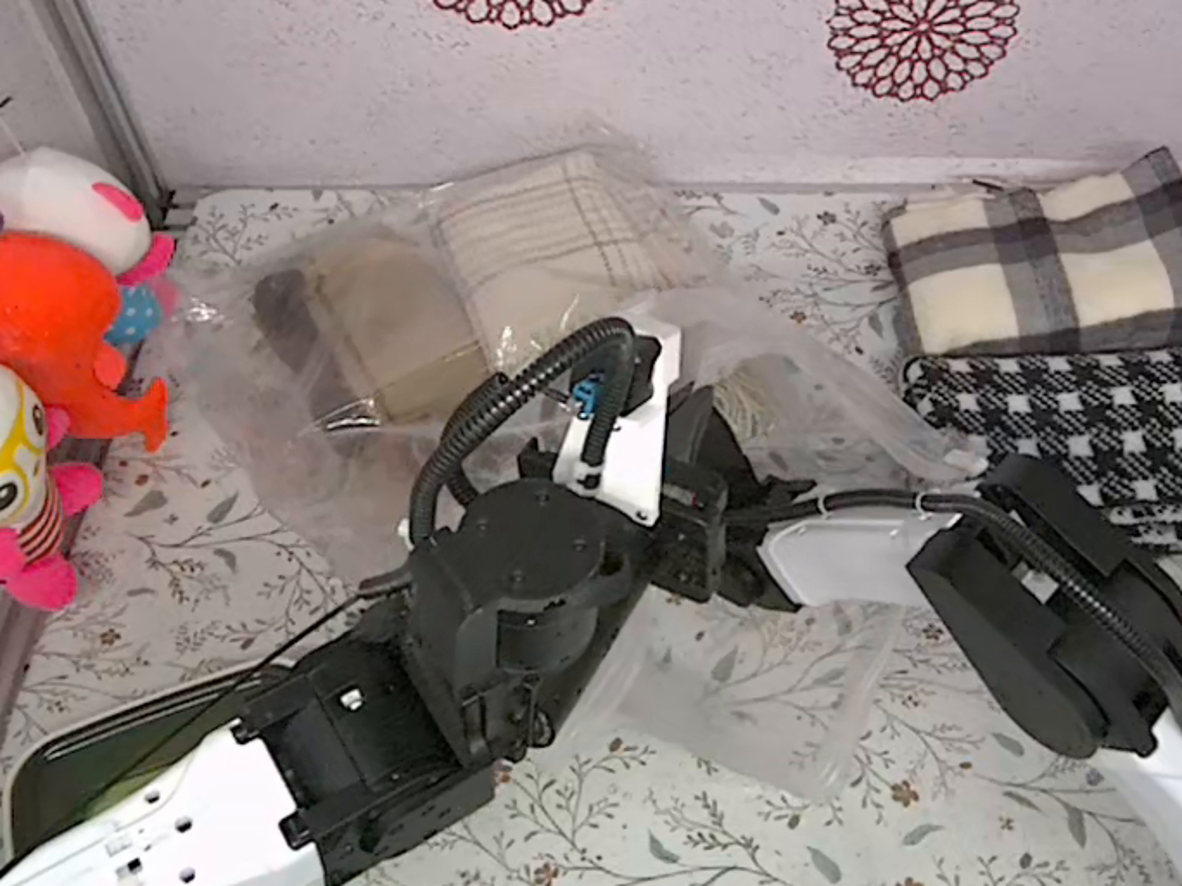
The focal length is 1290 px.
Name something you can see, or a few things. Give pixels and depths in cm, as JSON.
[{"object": "grey cream plaid scarf", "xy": [1118, 253], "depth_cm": 110.1}, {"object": "red octopus plush", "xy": [44, 313], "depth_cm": 89.6}]
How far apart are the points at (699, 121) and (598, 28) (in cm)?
14.2
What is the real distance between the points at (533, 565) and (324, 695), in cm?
10.8
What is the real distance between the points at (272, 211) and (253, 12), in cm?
19.9
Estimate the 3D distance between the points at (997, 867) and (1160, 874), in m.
0.106
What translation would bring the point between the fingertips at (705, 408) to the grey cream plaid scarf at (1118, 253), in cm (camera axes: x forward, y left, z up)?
41.8, -35.4, 10.3
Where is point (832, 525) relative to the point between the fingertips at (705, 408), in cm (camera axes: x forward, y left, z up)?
7.0, -7.4, -7.4
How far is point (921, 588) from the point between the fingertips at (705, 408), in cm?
14.4
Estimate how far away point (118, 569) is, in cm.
98.2
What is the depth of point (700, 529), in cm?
58.0
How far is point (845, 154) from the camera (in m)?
1.259
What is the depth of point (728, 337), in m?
1.129
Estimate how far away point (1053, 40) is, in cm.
116.0
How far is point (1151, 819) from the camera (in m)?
0.654
